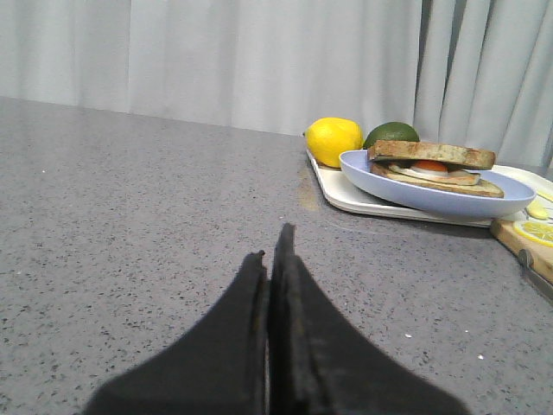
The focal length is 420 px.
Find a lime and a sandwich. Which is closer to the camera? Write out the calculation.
Lime: pixel (394, 130), depth ≈ 63.8 cm
Sandwich: pixel (427, 164), depth ≈ 49.4 cm
Comparison: 49.4 < 63.8
Closer: sandwich
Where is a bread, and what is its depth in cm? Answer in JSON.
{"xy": [465, 157], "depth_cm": 47.8}
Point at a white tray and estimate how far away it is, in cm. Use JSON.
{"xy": [333, 179], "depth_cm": 55.7}
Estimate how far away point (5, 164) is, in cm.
45.3
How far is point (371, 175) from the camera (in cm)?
44.5
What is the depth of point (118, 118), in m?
0.726
